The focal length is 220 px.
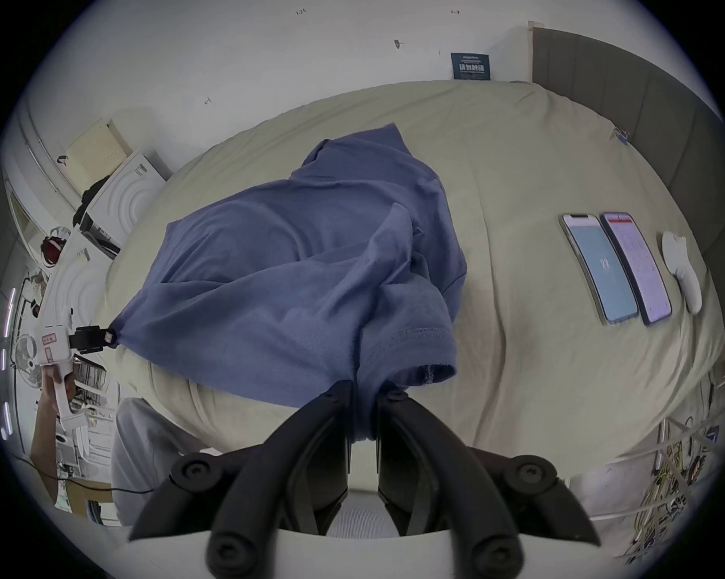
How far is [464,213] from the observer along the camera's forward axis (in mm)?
227

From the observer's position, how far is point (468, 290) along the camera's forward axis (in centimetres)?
18.8

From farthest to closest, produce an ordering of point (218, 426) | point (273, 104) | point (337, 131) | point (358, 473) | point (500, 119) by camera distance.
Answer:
point (273, 104) > point (337, 131) > point (500, 119) > point (218, 426) > point (358, 473)

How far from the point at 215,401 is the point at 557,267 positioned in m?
0.400

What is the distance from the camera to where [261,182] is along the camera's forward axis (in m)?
0.379

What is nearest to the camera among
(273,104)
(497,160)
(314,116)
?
(497,160)

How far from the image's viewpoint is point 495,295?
179mm

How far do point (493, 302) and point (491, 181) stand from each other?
0.573 feet

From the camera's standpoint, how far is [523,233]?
0.198 meters

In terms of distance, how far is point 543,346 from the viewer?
0.481ft

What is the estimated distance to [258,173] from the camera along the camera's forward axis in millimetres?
407

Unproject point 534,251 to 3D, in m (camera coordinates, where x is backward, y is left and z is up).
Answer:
(-0.186, -0.180, 0.040)

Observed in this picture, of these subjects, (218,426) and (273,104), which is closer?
(218,426)

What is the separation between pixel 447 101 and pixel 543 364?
58.7 centimetres

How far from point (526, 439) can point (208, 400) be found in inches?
12.70

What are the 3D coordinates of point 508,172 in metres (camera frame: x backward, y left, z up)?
(-0.240, -0.205, 0.165)

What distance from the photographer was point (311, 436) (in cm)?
6.3

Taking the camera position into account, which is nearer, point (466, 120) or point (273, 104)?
point (466, 120)

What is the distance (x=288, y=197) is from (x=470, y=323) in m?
0.248

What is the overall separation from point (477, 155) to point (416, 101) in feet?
1.058

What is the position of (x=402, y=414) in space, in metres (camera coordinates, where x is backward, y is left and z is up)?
(-0.073, -0.015, -0.046)

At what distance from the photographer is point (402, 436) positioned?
6.6 cm

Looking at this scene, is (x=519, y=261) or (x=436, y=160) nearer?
(x=519, y=261)
